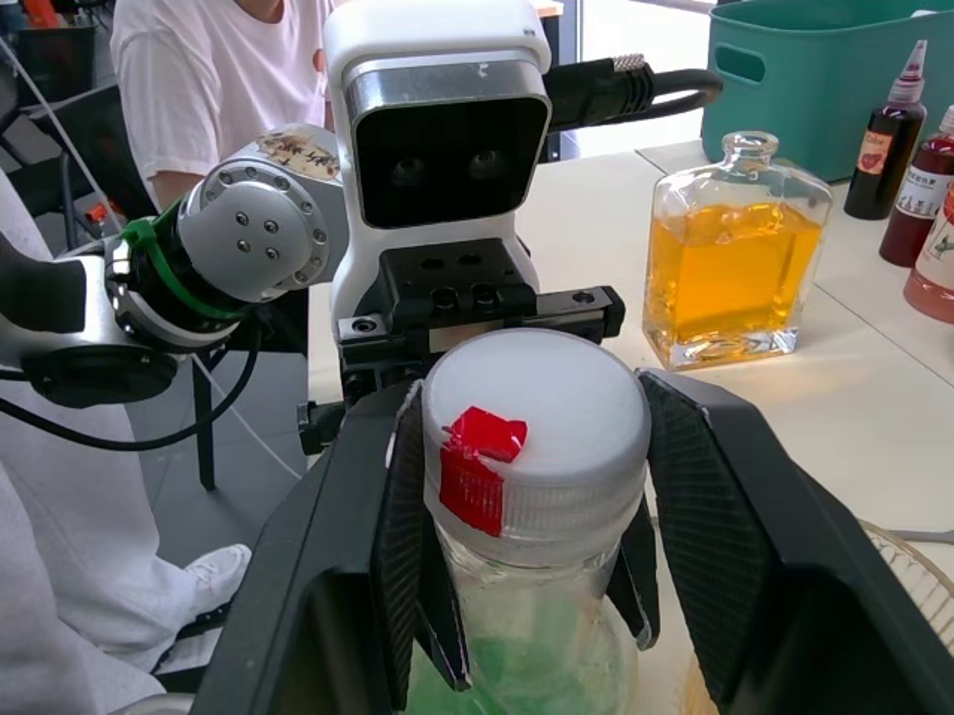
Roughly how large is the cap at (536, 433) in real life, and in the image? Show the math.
True size ≈ 4.0 cm
Opposite edges: (536, 329), (536, 565)
Size in the image = 565 − 329 = 236 px
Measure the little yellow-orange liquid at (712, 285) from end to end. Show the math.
True size ≈ 9.2 cm
Opposite edges: (647, 285), (801, 285)
Size in the image = 801 − 647 = 154 px
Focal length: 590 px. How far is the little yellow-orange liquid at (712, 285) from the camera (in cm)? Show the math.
Distance = focal length × true size ÷ size in the image = 590 × 9.2 ÷ 154 = 35.2 cm
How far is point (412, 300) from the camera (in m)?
0.14
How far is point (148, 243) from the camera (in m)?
0.24
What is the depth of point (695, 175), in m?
0.35
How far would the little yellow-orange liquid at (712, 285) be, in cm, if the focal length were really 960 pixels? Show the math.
Distance = focal length × true size ÷ size in the image = 960 × 9.2 ÷ 154 = 57.4 cm
